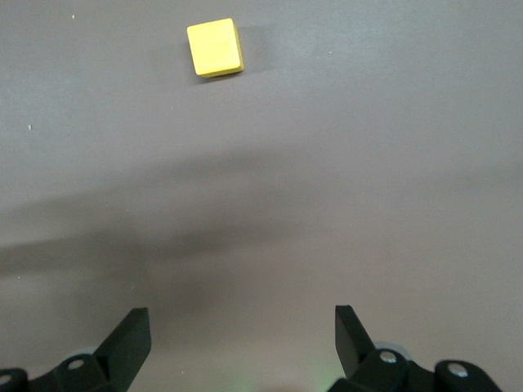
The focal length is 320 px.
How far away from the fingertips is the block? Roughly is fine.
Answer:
Approx. 0.29 m.
